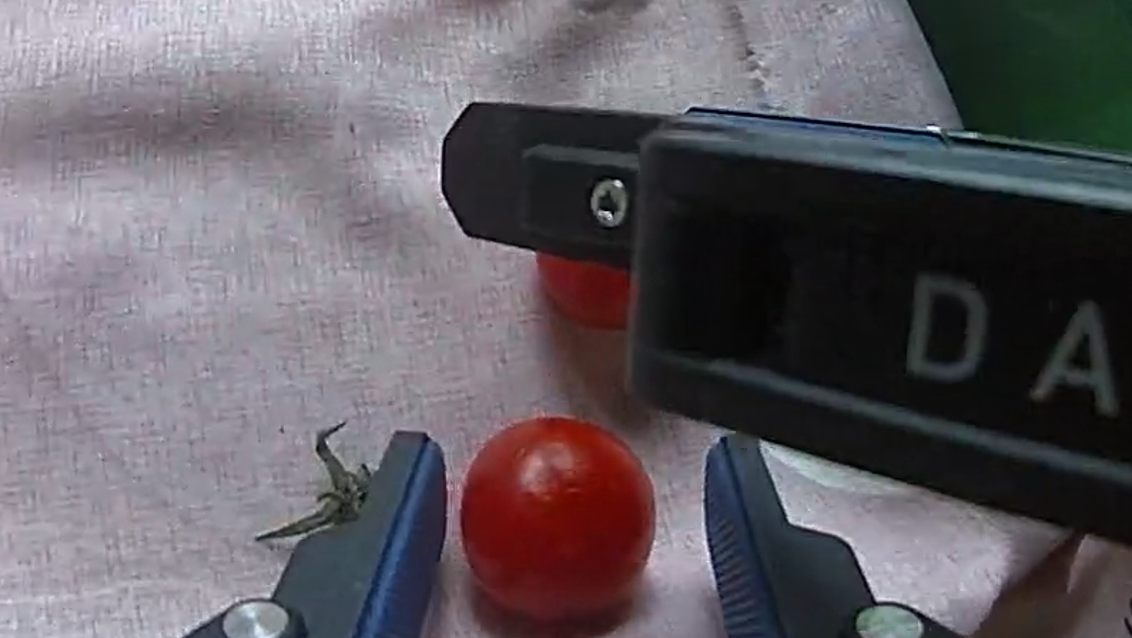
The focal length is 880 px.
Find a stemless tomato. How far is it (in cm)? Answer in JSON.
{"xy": [556, 521], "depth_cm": 11.1}
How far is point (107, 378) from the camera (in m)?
0.115
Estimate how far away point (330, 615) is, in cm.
8.2
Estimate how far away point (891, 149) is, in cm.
4.5
